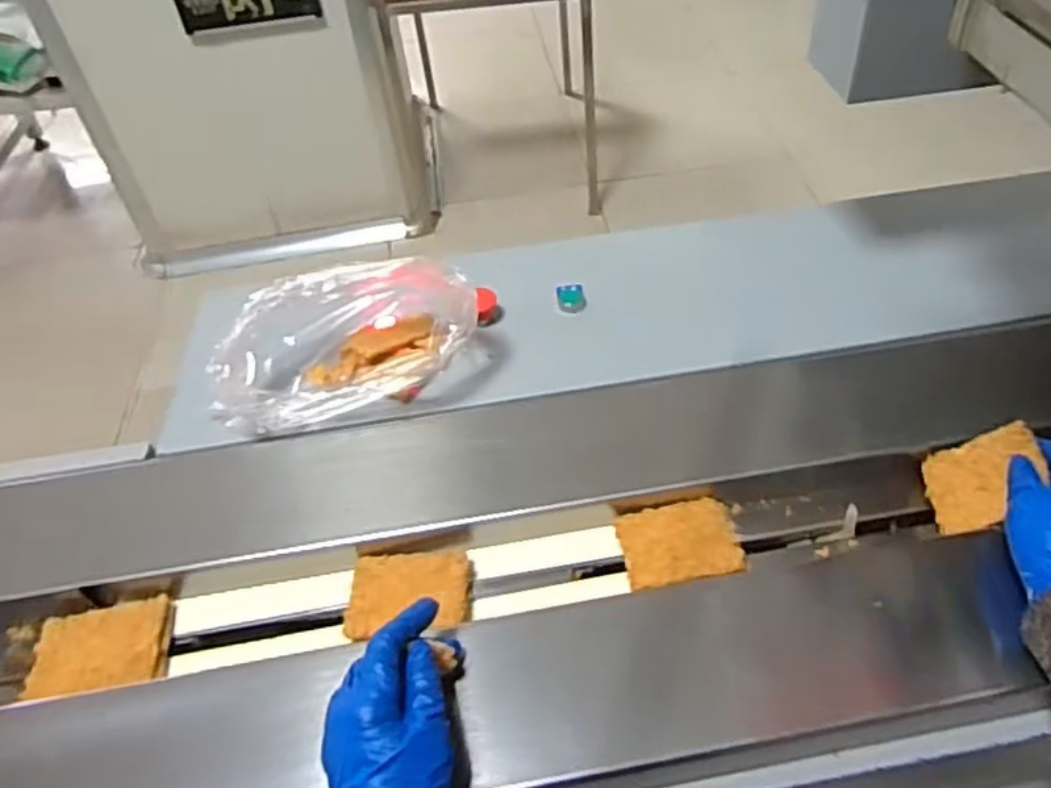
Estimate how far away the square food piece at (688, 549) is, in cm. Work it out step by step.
Opposite edges: (622, 553), (736, 531)
Real size ≈ 9.3 cm
Size in the image = √((736 - 622)² + (553 - 531)²) = 116 px
Focal length ≈ 810 px
Depth = focal length × real size / size in the image = 810 × 9.3 / 116 = 64.9 cm
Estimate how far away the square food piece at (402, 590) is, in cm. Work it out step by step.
Opposite edges: (348, 599), (472, 589)
Real size ≈ 9.6 cm
Size in the image = √((472 - 348)² + (599 - 589)²) = 124 px
Depth = focal length × real size / size in the image = 810 × 9.6 / 124 = 62.7 cm
